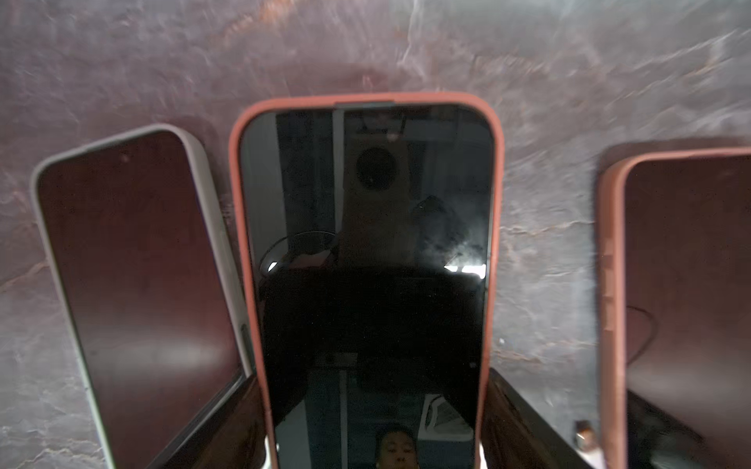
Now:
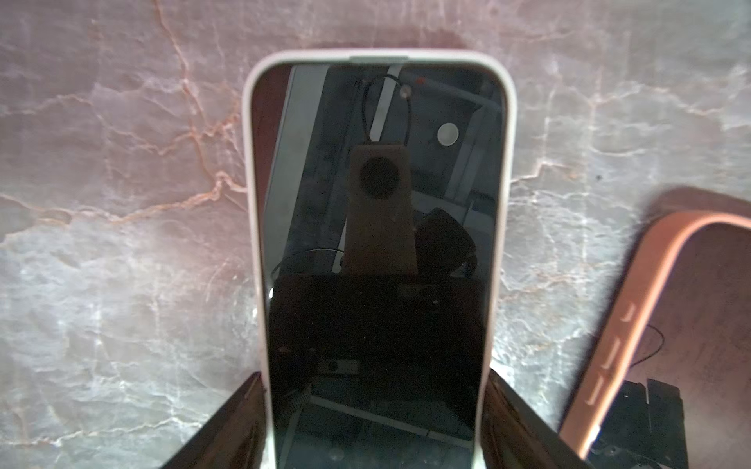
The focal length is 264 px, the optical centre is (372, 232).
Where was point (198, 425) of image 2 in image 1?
[65, 450]
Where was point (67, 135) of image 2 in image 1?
out of view
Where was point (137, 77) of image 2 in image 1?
out of view
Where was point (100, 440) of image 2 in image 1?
out of view
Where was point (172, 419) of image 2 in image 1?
[44, 451]
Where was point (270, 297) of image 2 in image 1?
moved
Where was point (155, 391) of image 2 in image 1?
[28, 429]
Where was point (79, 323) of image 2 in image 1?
out of view
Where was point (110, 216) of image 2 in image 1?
out of view
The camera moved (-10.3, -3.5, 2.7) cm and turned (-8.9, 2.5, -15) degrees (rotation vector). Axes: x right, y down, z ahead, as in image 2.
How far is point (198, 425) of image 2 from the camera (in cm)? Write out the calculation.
Same point in image 1: (65, 450)
Lens distortion: small, but non-square pixels can throw off triangulation
Estimated depth ≈ 10.3 cm
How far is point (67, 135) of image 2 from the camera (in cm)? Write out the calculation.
Same point in image 1: out of view, so can't triangulate
Estimated depth ≈ 8.6 cm
